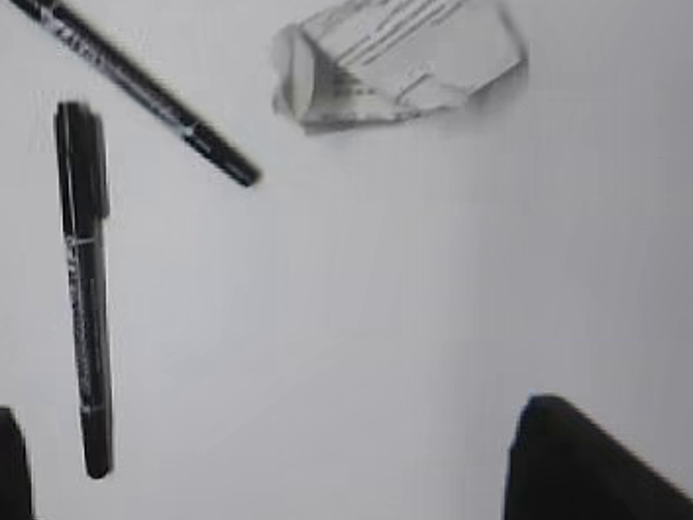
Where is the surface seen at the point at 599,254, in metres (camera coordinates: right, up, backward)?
(0.084, 0.002, -0.330)

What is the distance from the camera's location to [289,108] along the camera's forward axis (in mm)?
326

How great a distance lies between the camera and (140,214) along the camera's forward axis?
13.24 inches

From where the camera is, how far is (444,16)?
31.4cm

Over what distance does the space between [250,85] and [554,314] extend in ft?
0.43

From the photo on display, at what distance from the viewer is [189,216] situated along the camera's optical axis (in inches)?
13.20

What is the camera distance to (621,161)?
1.066 feet

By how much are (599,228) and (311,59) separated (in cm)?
11.1

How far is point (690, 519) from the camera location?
92 mm

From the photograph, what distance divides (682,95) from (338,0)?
11.5cm

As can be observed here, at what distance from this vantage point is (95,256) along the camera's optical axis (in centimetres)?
33.7

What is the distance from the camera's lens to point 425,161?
0.33 m

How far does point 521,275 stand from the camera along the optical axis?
0.33m

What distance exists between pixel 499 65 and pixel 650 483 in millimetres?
223

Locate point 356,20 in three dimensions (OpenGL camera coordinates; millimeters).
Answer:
(3, 78, -315)

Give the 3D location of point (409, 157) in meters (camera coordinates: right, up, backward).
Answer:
(0.021, 0.035, -0.328)

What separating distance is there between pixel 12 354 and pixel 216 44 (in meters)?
0.14
